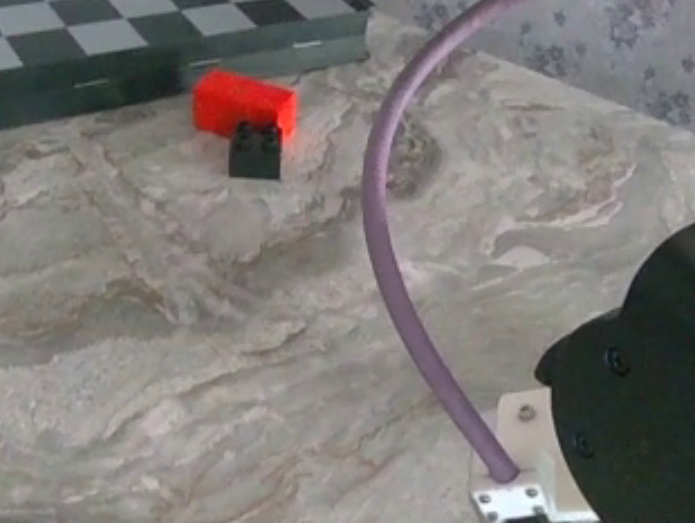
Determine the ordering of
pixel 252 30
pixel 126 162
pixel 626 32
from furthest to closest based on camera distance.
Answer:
pixel 626 32
pixel 252 30
pixel 126 162

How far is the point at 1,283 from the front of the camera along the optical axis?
1.516ft

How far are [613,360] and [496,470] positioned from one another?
0.077 m

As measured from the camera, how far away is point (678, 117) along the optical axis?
74.9cm

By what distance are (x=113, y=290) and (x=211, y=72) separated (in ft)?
0.630

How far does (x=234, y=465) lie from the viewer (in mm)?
386

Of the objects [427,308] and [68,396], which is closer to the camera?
[68,396]

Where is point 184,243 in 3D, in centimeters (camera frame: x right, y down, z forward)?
(-9.1, -0.9, 50.3)

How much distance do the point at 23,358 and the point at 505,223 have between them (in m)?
0.290

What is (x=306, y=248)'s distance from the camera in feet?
1.675

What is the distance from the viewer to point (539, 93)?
0.686m

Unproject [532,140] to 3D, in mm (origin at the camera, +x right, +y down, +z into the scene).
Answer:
(132, -85, 630)

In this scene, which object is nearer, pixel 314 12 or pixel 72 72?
pixel 72 72

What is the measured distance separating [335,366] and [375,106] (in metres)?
0.262

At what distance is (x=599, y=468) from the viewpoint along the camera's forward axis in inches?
7.41

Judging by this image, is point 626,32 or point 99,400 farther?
point 626,32

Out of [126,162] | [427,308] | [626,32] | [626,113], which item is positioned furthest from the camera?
[626,32]

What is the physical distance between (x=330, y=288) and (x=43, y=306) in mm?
148

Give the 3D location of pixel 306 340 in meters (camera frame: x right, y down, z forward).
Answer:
(-0.021, 0.041, 0.452)

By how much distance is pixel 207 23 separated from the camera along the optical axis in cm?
62.6

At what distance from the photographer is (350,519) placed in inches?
14.56

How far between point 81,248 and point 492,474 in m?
0.316

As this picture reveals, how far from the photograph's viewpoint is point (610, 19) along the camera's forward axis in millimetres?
745
